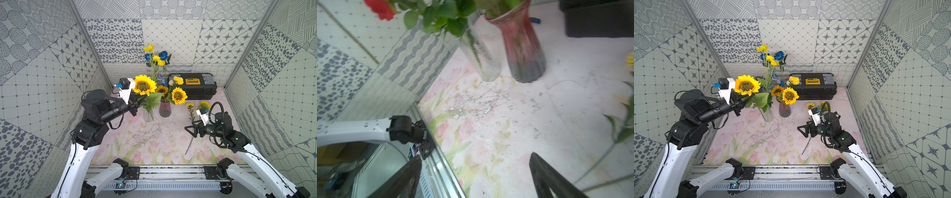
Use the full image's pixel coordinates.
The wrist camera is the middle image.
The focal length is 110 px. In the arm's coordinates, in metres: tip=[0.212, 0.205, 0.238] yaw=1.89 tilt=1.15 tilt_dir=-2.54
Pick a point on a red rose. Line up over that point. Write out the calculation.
Red rose: at (380, 7)
Spot straight below the gripper: (526, 172)
Offset right in the image: about -0.177 m
Offset up in the image: about 0.280 m
Image right, in the arm's axes = (cos(yaw), sin(yaw)) = (cos(1.89), sin(1.89)) = (-0.314, 0.949)
Image up, in the arm's axes = (-sin(yaw), cos(yaw)) = (-0.949, -0.314)
Move = offset right * image right + offset up * image up = -0.177 * (-0.314, 0.949) + 0.280 * (-0.949, -0.314) = (-0.210, -0.256) m
New position = tip + move = (0.212, 0.205) + (-0.210, -0.256) = (0.002, -0.051) m
Distance to move = sqrt((-0.210)^2 + (-0.256)^2) = 0.331 m
Lined up before the move (within 0.02 m)? 0.331 >= 0.02, so no
